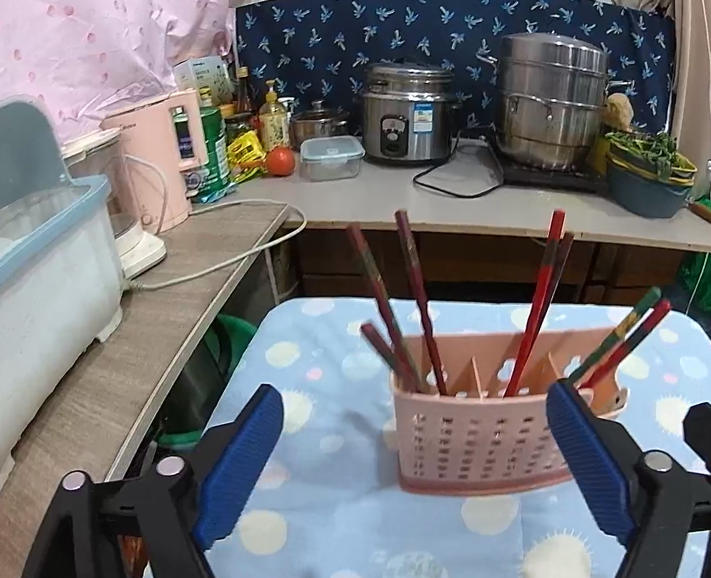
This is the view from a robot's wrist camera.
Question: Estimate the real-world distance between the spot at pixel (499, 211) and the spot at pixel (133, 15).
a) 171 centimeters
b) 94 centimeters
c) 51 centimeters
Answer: b)

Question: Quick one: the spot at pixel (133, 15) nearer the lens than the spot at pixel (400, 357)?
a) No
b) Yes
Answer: a)

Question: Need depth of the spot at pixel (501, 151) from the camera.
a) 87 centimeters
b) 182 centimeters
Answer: a)

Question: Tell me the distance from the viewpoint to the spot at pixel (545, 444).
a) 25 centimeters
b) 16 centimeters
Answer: a)

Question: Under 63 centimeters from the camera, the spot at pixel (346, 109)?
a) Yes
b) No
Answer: b)

